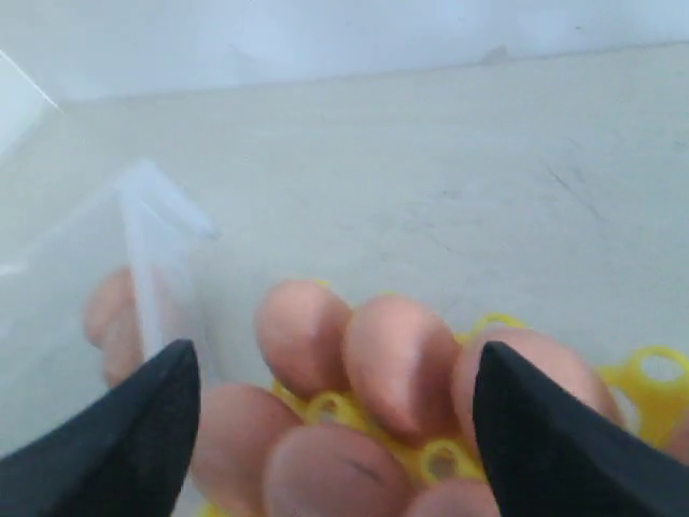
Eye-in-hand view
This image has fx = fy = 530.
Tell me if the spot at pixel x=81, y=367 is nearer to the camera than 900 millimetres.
Yes
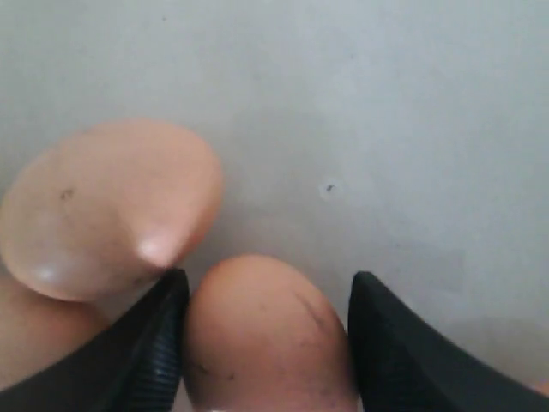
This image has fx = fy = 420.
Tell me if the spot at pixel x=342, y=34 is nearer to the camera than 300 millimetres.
Yes
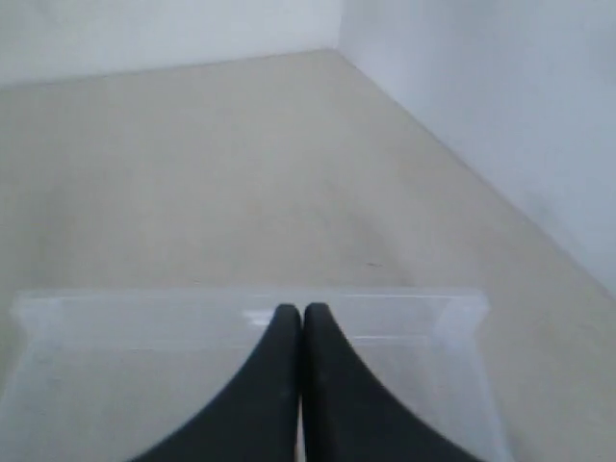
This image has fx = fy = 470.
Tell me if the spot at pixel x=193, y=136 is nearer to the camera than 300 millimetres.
No
